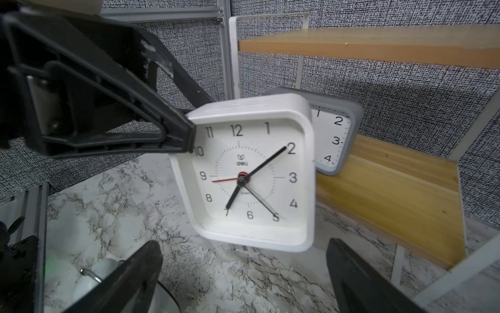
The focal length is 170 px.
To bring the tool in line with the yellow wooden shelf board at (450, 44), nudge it right.
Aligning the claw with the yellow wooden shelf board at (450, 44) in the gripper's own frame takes 134 millimetres to the right and 95 millimetres up.
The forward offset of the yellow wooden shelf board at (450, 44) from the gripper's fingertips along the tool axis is 69 millimetres.
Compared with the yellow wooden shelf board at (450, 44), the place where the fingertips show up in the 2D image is lower.
